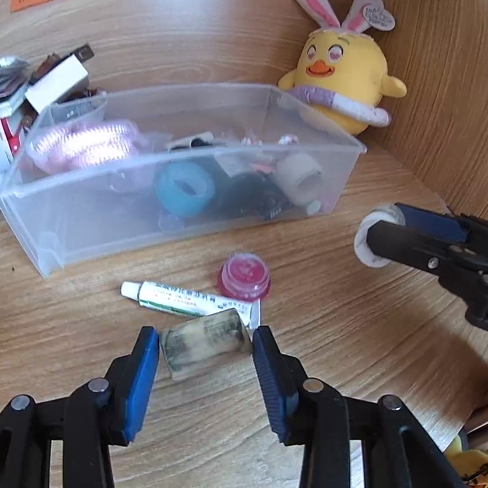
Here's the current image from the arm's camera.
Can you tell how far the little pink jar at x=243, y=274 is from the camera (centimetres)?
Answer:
It's about 16.7 centimetres away.
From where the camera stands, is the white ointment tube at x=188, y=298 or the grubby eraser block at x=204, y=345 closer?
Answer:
The closer one is the grubby eraser block.
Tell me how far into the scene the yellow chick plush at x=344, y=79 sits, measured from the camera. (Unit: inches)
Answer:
Depth: 10.2 inches.
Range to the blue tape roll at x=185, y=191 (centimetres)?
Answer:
16.4 centimetres.
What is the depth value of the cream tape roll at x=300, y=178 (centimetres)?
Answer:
Roughly 18.4 centimetres.
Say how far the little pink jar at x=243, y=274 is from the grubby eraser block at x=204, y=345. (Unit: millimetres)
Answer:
It's about 64 millimetres.
